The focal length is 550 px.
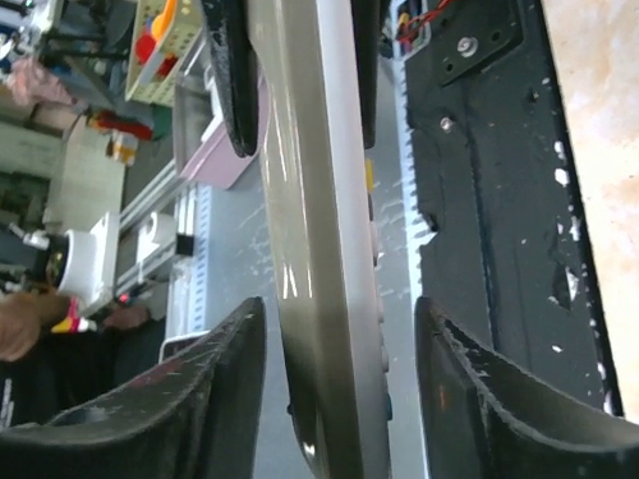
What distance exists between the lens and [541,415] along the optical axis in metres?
0.073

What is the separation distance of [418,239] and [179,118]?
443mm

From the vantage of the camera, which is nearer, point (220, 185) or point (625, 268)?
point (625, 268)

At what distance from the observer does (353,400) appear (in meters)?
0.115

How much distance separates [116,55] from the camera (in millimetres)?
2844

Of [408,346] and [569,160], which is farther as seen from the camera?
[408,346]

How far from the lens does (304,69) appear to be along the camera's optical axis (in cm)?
10.3

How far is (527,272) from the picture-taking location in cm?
31.1

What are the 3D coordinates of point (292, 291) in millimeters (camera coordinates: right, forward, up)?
(-6, 123, -11)

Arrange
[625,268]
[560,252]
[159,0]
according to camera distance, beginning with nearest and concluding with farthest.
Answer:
[625,268] → [560,252] → [159,0]

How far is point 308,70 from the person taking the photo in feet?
0.337

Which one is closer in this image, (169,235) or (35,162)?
(169,235)

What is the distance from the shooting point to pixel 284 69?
0.342 ft

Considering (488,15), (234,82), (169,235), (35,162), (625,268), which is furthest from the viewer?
(35,162)

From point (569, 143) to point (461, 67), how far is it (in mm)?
103

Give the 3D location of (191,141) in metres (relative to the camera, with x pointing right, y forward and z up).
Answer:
(-0.159, 0.700, 0.123)

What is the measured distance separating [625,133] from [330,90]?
236 millimetres

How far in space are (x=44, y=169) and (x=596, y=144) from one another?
5.225m

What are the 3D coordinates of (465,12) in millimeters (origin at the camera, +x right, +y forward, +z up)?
(103, 380, 160)

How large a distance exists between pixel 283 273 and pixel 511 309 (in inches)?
8.86

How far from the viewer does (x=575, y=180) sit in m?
0.299

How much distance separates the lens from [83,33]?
2753 mm

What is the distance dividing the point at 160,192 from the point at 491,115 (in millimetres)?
575
